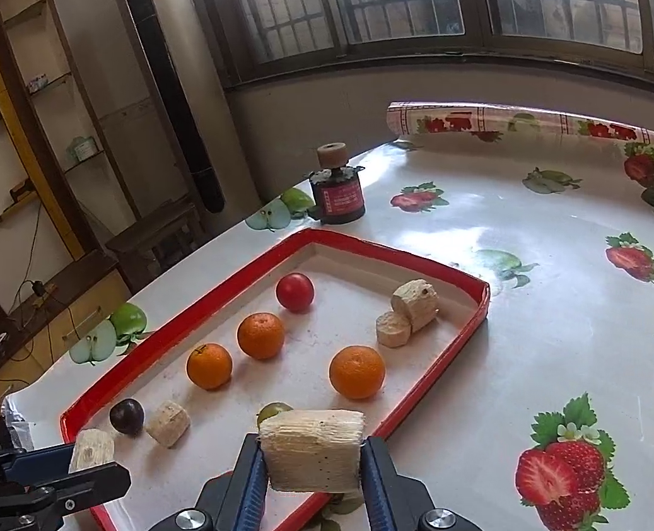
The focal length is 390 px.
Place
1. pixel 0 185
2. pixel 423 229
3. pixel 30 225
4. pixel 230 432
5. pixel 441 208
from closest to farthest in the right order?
1. pixel 230 432
2. pixel 423 229
3. pixel 441 208
4. pixel 0 185
5. pixel 30 225

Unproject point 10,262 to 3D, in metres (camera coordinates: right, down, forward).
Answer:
(-1.627, -0.115, 1.531)

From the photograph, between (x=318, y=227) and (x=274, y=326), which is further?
(x=318, y=227)

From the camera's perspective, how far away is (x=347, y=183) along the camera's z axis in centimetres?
43.6

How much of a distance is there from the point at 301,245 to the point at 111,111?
1931mm

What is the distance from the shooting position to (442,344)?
0.264 m

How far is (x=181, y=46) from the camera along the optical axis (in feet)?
5.215

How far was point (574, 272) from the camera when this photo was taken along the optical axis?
0.303 meters

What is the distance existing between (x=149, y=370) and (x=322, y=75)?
5.400 ft

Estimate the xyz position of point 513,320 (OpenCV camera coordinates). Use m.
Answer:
(0.143, 0.037, 0.272)

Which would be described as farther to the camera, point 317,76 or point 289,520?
point 317,76

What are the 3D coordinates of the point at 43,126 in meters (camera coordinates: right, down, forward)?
(-1.383, -0.793, 1.491)

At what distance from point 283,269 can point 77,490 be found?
28.3cm

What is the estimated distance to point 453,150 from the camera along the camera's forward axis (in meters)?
0.598

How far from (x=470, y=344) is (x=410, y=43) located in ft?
4.978

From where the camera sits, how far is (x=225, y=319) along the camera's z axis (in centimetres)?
34.3

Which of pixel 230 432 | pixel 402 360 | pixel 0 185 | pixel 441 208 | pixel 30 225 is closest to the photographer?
pixel 230 432

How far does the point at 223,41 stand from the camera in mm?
1837

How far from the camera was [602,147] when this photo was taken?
461mm

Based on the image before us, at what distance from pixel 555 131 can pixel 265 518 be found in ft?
1.824

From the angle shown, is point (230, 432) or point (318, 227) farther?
point (318, 227)

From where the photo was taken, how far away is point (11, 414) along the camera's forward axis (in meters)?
0.264

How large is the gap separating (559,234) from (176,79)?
1830 millimetres
